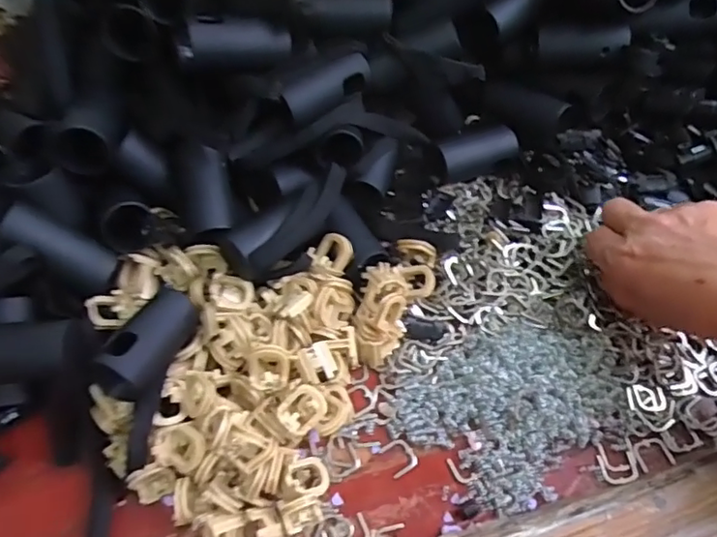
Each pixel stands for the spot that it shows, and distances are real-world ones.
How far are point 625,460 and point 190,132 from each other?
317mm

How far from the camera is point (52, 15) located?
34.8 centimetres

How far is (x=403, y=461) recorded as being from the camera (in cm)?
33.7

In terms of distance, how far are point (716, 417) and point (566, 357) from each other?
0.290 ft

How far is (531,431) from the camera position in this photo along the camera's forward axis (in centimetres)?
33.1

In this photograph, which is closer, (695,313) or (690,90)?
(695,313)

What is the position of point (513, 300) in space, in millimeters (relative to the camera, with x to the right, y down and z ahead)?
(98, 20, 374)

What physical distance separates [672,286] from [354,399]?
0.184m

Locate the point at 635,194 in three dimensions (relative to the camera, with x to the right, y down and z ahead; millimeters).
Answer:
(188, -50, 400)

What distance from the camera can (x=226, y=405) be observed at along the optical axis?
329 mm

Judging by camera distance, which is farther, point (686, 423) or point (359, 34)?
point (359, 34)

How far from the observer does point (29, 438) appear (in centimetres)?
34.6

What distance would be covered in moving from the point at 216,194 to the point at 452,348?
0.173m

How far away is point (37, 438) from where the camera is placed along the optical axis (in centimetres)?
34.6

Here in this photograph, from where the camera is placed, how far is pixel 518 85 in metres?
0.409

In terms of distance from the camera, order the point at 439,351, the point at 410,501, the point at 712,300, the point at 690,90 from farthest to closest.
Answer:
1. the point at 690,90
2. the point at 439,351
3. the point at 410,501
4. the point at 712,300

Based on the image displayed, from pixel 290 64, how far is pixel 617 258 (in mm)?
224

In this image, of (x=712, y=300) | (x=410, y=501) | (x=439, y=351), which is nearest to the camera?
(x=712, y=300)

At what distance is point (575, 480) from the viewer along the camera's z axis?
32.5 cm

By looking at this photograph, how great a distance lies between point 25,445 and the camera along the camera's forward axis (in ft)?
1.134

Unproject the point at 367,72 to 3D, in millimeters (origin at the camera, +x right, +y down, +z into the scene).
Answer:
(6, -123, 370)

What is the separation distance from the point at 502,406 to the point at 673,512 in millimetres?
98
